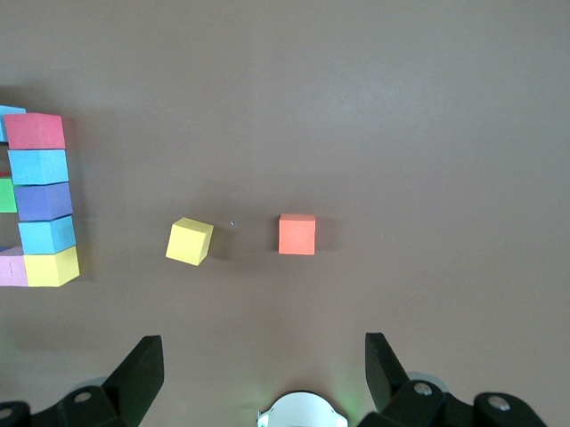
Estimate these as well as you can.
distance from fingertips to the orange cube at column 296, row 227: 431 millimeters
